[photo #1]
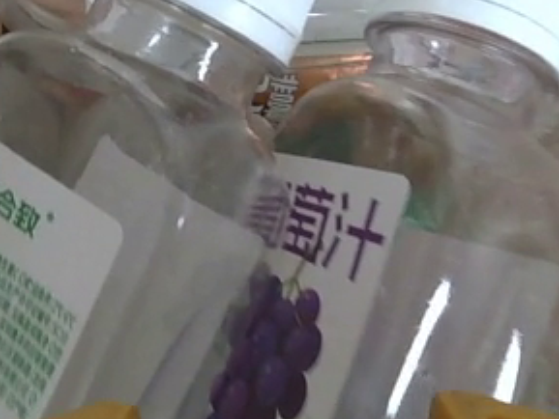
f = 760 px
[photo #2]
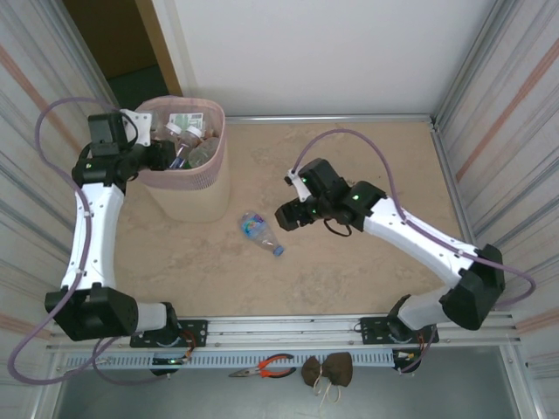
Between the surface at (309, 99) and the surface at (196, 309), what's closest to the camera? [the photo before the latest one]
surface at (196, 309)
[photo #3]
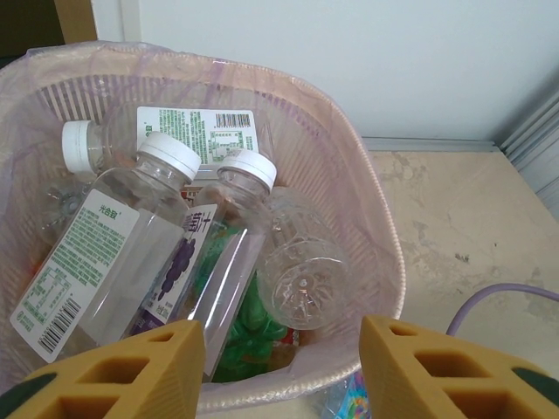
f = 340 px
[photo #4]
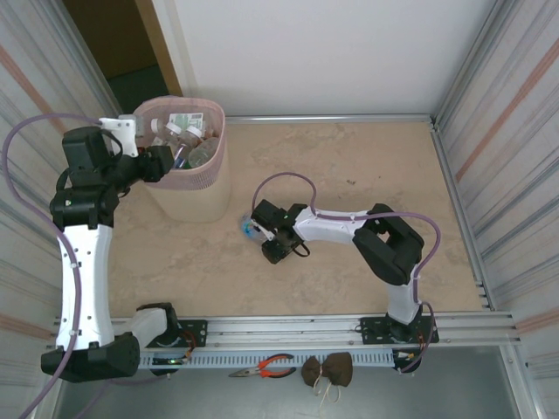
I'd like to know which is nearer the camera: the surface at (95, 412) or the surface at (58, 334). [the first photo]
surface at (95, 412)
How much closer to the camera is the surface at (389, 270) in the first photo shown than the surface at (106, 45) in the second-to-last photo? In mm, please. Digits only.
125
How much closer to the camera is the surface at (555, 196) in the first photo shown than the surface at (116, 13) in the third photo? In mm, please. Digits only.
365
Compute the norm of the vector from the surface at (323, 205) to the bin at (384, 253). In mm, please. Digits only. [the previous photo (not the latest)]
74
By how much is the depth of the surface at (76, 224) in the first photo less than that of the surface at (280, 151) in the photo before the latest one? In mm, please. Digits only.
196
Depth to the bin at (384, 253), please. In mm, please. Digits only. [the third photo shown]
212
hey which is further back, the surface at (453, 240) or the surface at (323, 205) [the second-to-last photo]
surface at (453, 240)
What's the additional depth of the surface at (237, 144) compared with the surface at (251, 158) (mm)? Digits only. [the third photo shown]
38
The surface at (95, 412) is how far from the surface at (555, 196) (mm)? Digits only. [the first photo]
90
